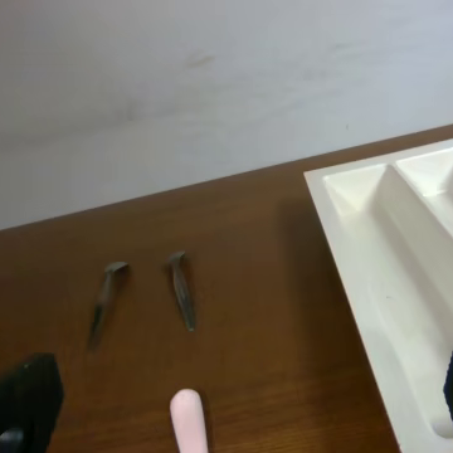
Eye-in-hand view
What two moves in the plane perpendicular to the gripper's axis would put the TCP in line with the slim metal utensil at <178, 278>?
left by 8.2 cm and down by 16.4 cm
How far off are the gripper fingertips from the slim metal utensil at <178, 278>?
~34.2 cm
